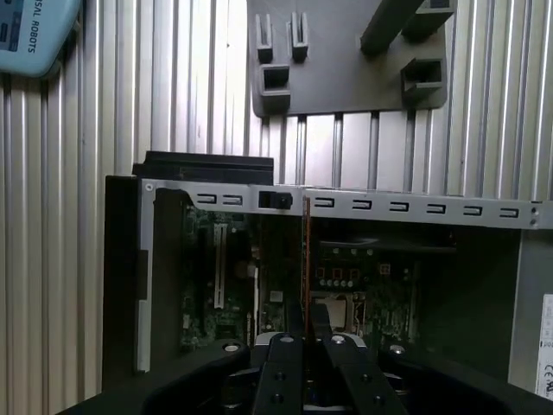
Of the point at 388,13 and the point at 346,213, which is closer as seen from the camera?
the point at 346,213

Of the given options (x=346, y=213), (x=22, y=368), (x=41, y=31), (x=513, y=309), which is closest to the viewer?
(x=346, y=213)

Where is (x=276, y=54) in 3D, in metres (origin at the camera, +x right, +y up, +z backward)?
(-0.001, 0.163, -0.355)

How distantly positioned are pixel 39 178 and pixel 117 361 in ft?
0.858

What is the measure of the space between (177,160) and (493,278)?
0.778 feet

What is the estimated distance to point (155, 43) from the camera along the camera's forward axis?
36.0cm

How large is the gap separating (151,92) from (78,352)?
29.9 centimetres

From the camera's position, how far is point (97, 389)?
38.4 cm

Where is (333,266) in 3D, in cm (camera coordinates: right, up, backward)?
(5.9, -5.9, -36.1)

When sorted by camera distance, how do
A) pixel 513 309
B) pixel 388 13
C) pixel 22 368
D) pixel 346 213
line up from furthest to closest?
pixel 22 368 → pixel 388 13 → pixel 513 309 → pixel 346 213

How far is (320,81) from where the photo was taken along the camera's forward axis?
14.09 inches

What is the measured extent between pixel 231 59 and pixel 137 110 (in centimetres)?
11.4

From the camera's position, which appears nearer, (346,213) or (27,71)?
(346,213)

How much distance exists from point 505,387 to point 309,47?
34.7 centimetres

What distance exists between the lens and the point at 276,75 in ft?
1.091

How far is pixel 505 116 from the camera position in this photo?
0.365 metres

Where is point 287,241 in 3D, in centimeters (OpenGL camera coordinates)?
(1.1, -3.2, -36.1)

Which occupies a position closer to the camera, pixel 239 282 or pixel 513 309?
pixel 513 309

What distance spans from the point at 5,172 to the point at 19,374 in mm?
228

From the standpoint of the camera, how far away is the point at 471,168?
368 millimetres

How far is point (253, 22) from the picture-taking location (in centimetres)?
35.3

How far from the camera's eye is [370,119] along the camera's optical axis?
1.200 feet

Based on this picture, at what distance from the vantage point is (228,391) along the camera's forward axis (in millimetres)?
102
